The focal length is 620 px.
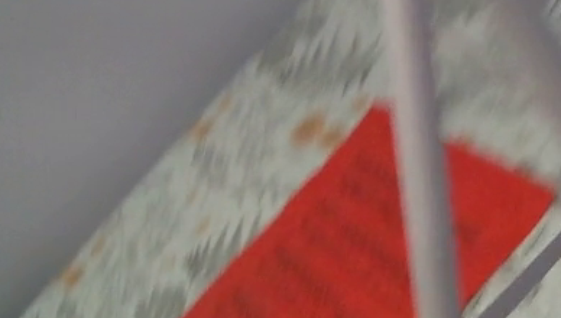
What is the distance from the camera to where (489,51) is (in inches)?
18.88

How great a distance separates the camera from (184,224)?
2.022ft

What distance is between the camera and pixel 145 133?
0.784m

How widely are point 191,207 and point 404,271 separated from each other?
28.8cm

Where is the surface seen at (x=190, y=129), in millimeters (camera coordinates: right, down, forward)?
(-98, -33, 747)

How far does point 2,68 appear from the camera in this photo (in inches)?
27.79

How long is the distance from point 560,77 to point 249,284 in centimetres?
33.1

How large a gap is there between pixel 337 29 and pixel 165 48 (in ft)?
0.709

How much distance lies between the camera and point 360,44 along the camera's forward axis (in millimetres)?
623

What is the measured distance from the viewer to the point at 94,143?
2.500ft

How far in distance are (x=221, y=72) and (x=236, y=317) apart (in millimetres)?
404

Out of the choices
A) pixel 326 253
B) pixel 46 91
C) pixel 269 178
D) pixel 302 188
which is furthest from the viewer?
pixel 46 91

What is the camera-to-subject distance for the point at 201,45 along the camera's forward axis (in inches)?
31.09

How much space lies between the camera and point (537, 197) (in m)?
0.355

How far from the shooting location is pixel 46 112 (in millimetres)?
733

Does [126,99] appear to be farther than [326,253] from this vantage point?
Yes

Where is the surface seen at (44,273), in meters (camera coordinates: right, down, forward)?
(-0.266, 0.134, 0.774)

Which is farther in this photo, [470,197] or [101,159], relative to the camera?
[101,159]

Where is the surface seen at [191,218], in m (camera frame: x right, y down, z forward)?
(-0.081, 0.058, 0.614)

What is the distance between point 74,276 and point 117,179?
135mm

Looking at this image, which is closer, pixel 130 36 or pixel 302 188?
pixel 302 188

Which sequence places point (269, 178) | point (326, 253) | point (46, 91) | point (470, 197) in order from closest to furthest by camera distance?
point (470, 197) → point (326, 253) → point (269, 178) → point (46, 91)

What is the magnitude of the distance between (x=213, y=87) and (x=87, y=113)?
147mm
